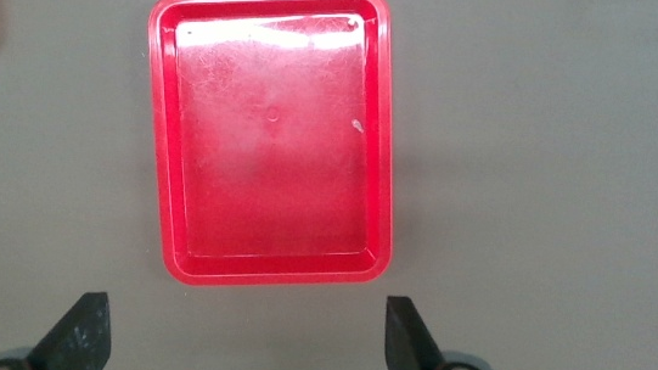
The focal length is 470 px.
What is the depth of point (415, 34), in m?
0.54
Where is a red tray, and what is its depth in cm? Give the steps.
Pixel: (271, 79)
Edges: (155, 141), (389, 132)
Apparent size = √((389 - 155)² + (141 - 132)²) = 234 px
Actual size ≈ 26.2 cm
Distance = focal length × actual size / apparent size = 470 × 26.2 / 234 = 52.6 cm
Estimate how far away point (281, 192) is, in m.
0.56
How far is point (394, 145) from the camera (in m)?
0.55
